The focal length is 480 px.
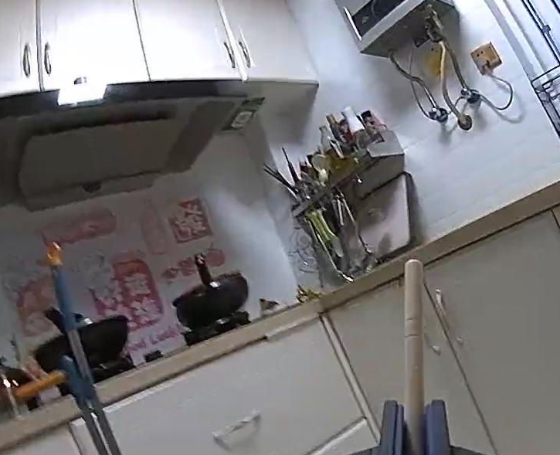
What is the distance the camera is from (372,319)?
124.1cm

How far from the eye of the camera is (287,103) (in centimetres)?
208.4

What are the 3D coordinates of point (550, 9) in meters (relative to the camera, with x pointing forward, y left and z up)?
(1.304, -0.838, 0.783)

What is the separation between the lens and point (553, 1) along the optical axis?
129.7 cm

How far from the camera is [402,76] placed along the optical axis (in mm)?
1668

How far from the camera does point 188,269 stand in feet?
5.986

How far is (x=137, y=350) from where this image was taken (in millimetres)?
1582

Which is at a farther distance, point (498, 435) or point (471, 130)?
point (471, 130)

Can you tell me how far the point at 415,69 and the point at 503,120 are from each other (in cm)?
37.8

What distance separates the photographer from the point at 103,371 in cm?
121.1

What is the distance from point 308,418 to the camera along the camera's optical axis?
47.84 inches

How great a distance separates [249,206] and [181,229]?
34.8 centimetres

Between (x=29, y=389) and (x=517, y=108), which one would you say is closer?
(x=29, y=389)

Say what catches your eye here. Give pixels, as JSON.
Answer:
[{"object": "single chopstick", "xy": [413, 341]}]

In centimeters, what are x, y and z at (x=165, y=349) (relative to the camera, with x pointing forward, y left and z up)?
(163.5, 42.3, -41.2)

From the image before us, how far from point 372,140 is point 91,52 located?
106.2 centimetres

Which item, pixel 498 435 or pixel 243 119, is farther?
pixel 243 119

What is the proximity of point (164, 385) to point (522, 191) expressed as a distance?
1.195 metres
